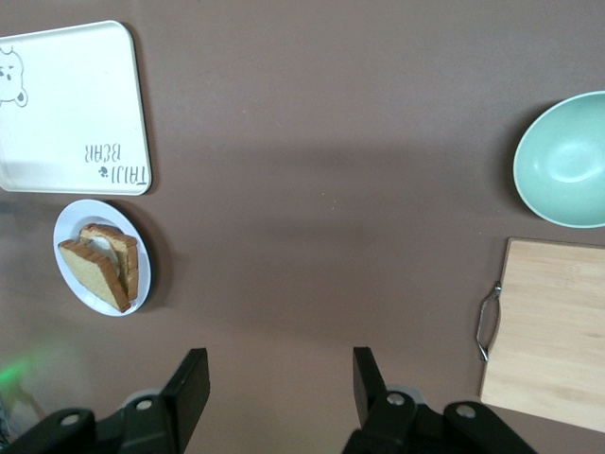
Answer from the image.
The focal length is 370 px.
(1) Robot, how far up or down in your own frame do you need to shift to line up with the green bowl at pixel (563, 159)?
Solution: up by 10.8 centimeters
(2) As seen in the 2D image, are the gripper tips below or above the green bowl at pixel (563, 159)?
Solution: below
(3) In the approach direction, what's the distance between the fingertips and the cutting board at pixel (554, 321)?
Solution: 26.8 centimeters
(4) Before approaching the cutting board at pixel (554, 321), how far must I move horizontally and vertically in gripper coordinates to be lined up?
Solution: right by 31.9 centimeters; down by 8.6 centimeters
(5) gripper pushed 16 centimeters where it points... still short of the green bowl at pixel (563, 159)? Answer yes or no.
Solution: yes
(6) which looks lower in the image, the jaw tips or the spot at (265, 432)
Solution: the spot at (265, 432)
